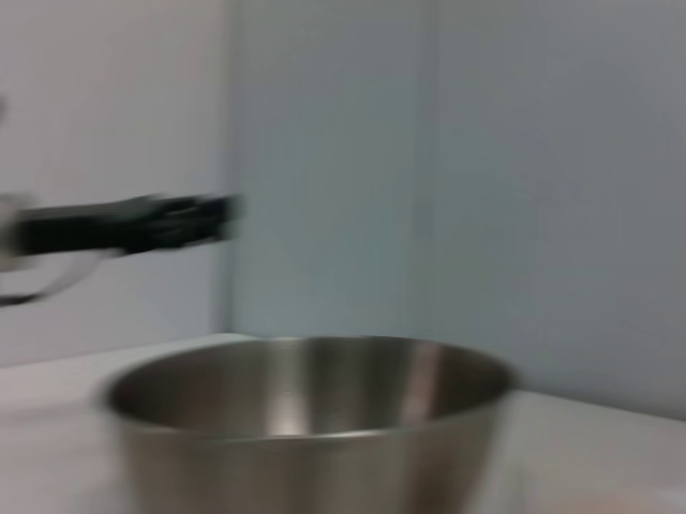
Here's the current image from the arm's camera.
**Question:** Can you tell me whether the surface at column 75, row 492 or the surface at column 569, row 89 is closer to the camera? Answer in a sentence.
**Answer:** Comparing how far the surface at column 75, row 492 and the surface at column 569, row 89 are from the camera, the nearer is the surface at column 75, row 492.

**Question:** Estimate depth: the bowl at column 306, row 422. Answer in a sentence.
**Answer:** The distance from the camera to the bowl at column 306, row 422 is 0.449 m.

